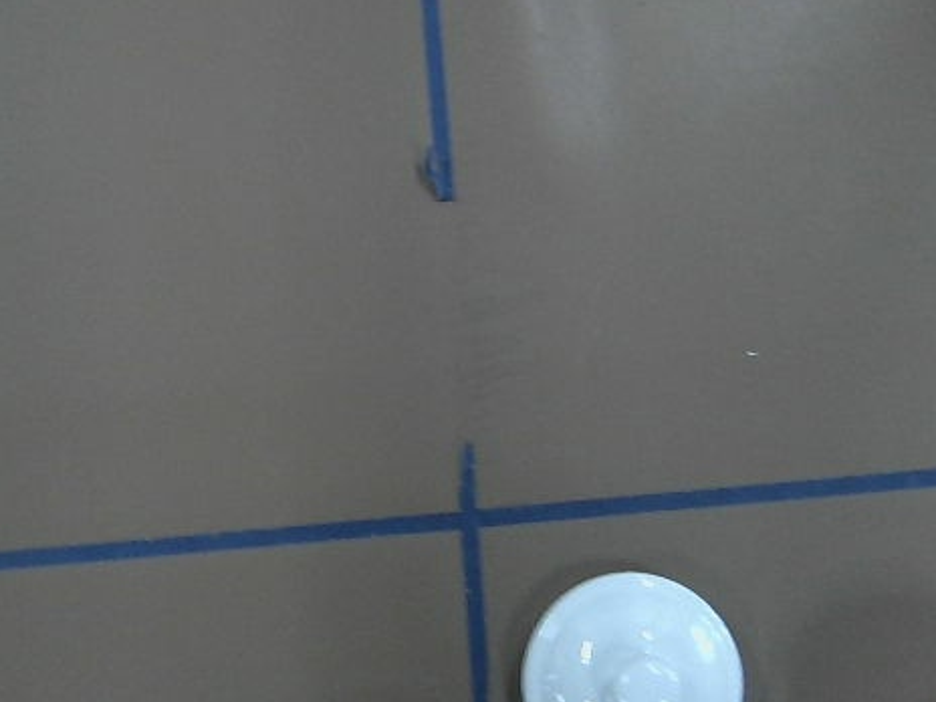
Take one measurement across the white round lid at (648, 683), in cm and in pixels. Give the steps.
Physical span ≈ 10.8 cm
Edges: (523, 683), (743, 683)
Span in the image = 743 − 523 = 220 px
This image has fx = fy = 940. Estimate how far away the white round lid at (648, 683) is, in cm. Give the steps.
Depth = focal length × physical span ÷ span in the image = 940 × 10.8 ÷ 220 = 46.1 cm
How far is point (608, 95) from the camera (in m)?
0.488
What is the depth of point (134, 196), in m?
0.481
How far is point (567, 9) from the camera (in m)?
0.491
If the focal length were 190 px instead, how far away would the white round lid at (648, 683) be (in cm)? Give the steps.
Depth = focal length × physical span ÷ span in the image = 190 × 10.8 ÷ 220 = 9.3 cm
